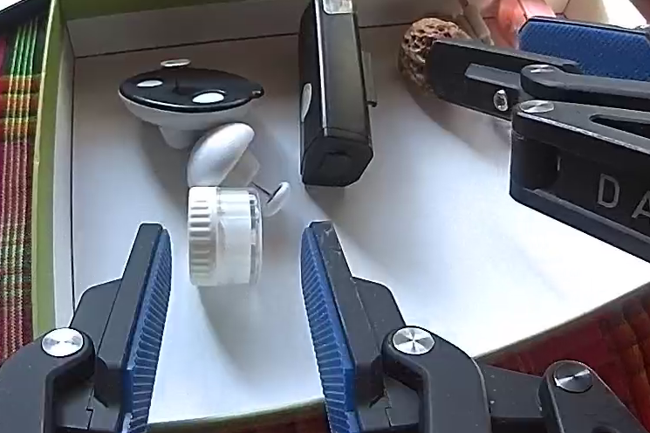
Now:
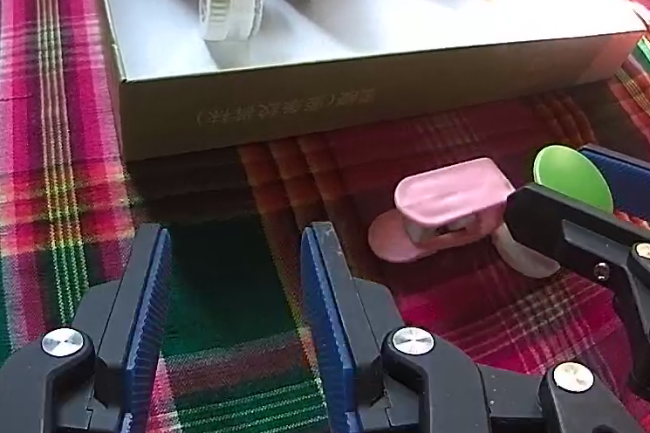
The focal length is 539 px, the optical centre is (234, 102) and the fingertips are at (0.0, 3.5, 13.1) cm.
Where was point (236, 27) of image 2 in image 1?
[228, 276]
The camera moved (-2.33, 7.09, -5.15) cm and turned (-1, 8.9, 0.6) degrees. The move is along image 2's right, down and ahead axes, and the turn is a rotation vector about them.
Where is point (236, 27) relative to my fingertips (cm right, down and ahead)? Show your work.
Match in image 1: (228, 276)
Lens distortion: small
Corrected for the turn = (228, 276) rotated by (1, -8.9, -0.6) degrees = (146, 268)
Disparity in y = 268 - 27 = 241 px
Pixels from centre = 268 - 102 = 166 px
Depth = (focal length · move down - pixels from centre · move ahead) / disparity = (539 · 7.09 - 166 · (-5.15)) / 241 = (3821.51 - (-854.9)) / 241 = 4676.41 / 241 = 19.4 cm
Right of the camera = (x - centre x) · depth / focal length = (236 - 234) · 19.4 / 539 = 0.1 cm
Down from the camera = (y - centre y) · depth / focal length = (27 - 102) · 19.4 / 539 = -2.7 cm
From the fingertips = (right, down, depth) - fingertips = (0.1, -2.7, 19.4) - (0.0, 3.5, 13.1) = (0.1, -6.2, 6.3) cm
Between the fingers? no
